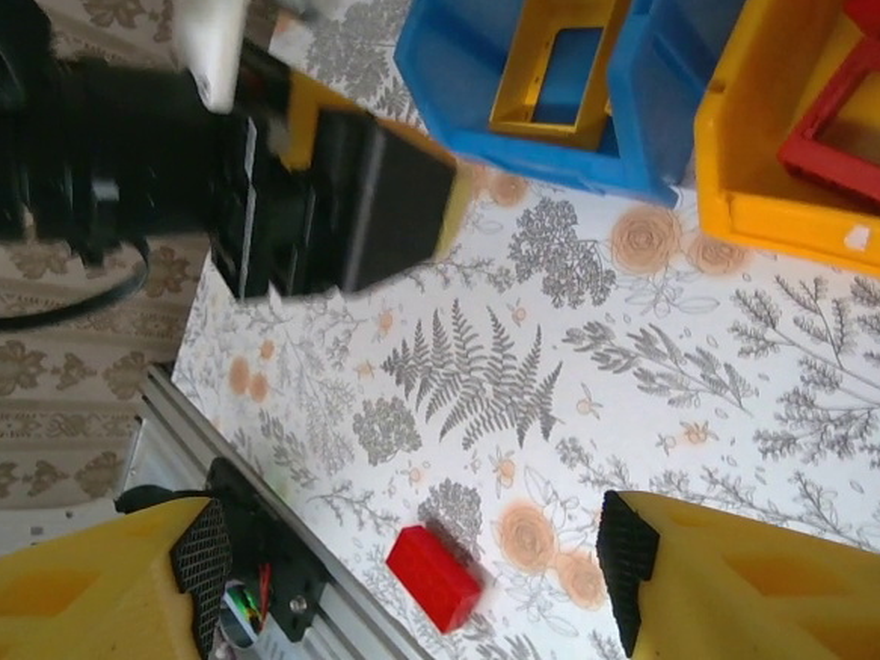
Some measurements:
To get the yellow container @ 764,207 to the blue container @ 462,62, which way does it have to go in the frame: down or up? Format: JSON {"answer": "up"}
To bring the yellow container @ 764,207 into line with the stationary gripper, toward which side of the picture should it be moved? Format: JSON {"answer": "left"}
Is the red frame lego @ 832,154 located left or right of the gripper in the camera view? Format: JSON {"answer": "right"}
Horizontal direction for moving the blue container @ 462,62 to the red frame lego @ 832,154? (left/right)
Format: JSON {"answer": "right"}
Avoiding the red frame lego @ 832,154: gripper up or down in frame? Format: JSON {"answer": "down"}
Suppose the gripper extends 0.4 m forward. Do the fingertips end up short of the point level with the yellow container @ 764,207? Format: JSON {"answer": false}
